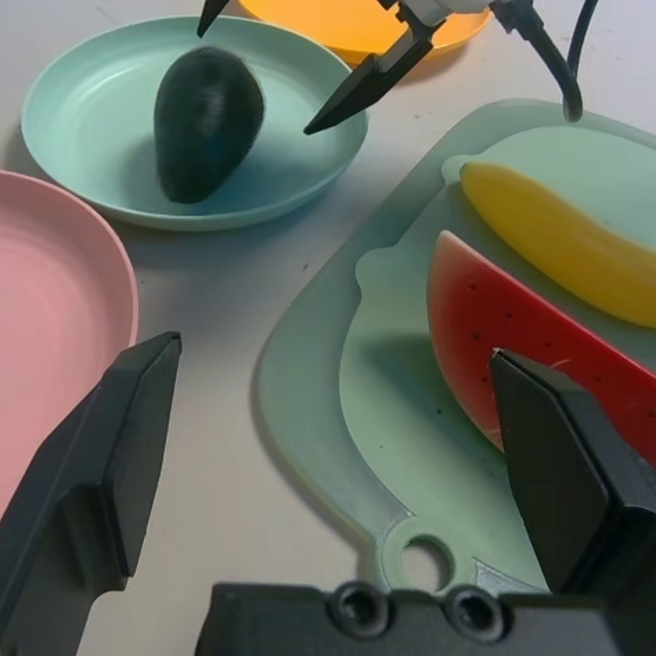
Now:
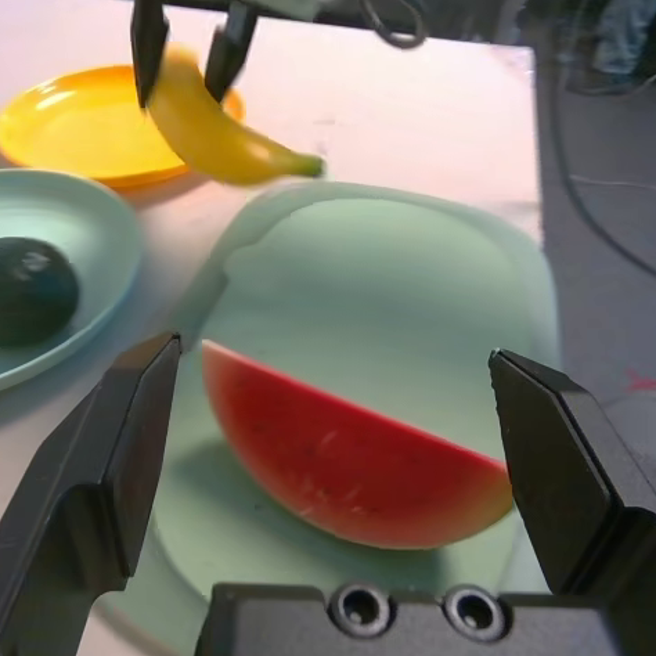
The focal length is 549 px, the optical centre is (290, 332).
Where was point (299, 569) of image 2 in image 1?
[468, 483]
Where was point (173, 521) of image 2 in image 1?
[351, 399]
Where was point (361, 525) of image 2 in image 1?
hidden
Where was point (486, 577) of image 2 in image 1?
out of view
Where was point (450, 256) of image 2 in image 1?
out of view
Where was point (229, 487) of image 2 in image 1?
[411, 386]
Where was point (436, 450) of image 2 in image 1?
out of view
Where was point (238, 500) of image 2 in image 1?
[419, 400]
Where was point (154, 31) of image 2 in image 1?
out of view
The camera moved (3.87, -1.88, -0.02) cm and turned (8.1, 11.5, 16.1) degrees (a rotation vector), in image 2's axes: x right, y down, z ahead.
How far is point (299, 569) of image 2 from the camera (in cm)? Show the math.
Same point in image 1: (468, 483)
Lens distortion: small
Corrected for the turn = (468, 483) rotated by (-8.1, -11.5, -16.1) degrees = (403, 519)
Shift in x = 403 − 299 = 104 px
Pixels from centre = 403 − 290 = 113 px
Depth = (focal length × move right − pixels from centre × move ahead) ÷ shift = (549 × 3.87 − 113 × (-0.02)) ÷ 104 = (2124.63 − (-2.26)) ÷ 104 = 2126.89 ÷ 104 = 20.5 cm
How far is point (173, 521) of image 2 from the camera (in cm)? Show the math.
Same point in image 1: (351, 399)
Lens distortion: small
Corrected for the turn = (351, 399) rotated by (-8.1, -11.5, -16.1) degrees = (269, 474)
Shift in x = 269 − 173 = 96 px
Pixels from centre = 269 − 290 = -21 px
Depth = (focal length × move right − pixels from centre × move ahead) ÷ shift = (549 × 3.87 − (-21) × (-0.02)) ÷ 96 = (2124.63 − 0.42) ÷ 96 = 2124.21 ÷ 96 = 22.1 cm
